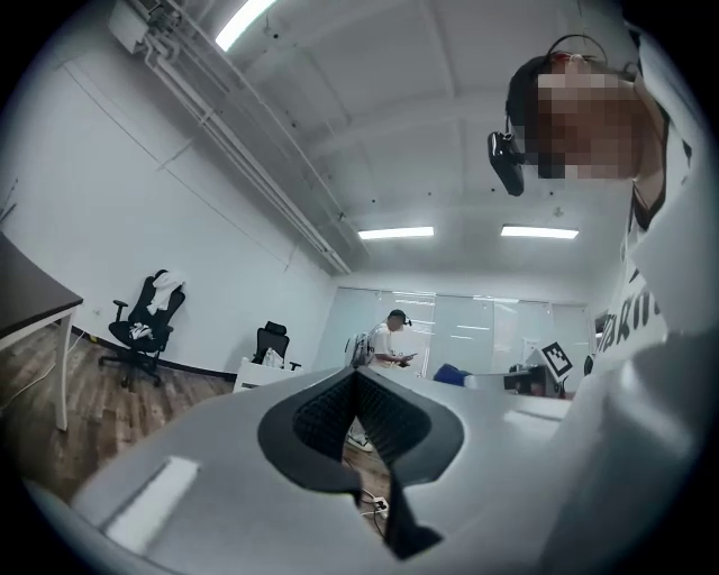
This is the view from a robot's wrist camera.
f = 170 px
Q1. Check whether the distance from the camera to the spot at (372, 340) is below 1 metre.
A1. No

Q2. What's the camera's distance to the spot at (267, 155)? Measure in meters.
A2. 2.20

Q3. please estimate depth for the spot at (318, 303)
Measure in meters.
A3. 3.87

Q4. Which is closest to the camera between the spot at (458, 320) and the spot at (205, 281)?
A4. spot at (205, 281)

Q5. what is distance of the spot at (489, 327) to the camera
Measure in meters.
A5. 2.41

